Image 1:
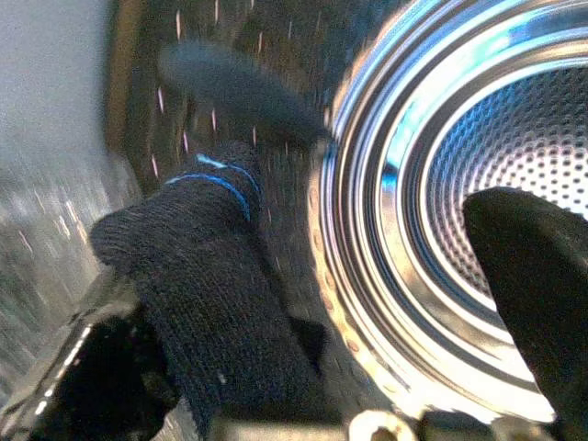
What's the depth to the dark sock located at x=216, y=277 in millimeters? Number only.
61
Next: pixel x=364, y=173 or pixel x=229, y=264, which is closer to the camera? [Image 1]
pixel x=229, y=264
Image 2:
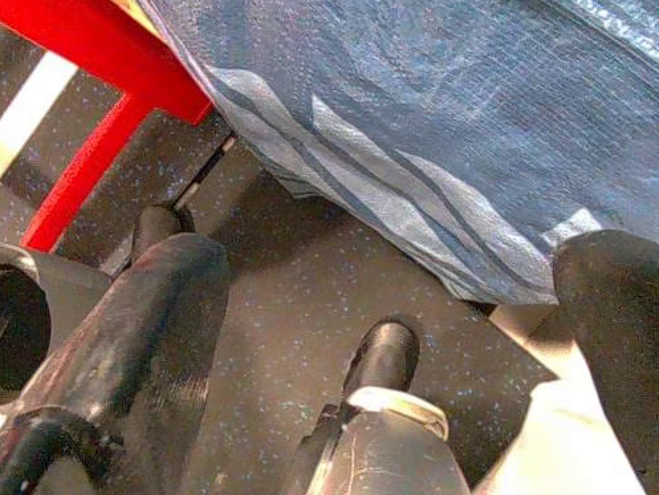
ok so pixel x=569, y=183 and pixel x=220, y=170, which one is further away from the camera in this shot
pixel x=220, y=170
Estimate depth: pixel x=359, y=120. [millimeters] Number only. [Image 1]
523
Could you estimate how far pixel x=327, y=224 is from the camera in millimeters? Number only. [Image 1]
535
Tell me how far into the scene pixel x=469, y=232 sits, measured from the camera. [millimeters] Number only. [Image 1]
96
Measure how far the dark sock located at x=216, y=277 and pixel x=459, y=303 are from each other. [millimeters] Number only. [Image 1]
506
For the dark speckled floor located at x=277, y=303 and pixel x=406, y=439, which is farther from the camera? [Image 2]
dark speckled floor located at x=277, y=303
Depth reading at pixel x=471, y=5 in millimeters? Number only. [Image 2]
161
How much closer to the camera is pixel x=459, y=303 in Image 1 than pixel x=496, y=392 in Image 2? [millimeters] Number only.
134
